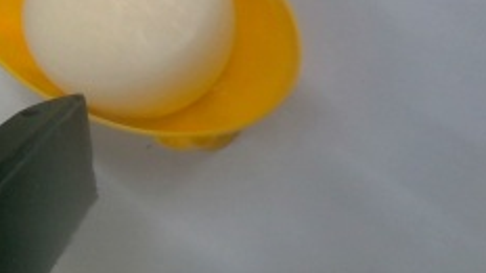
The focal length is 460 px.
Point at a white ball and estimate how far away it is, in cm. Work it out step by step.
Pixel: (128, 13)
Edges: (24, 14), (233, 14)
Apparent size = 233 - 24 = 209 px
Actual size ≈ 6.8 cm
Depth = focal length · actual size / apparent size = 460 · 6.8 / 209 = 15.0 cm
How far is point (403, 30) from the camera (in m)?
0.19
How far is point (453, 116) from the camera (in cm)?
18.1
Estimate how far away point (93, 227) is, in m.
0.18
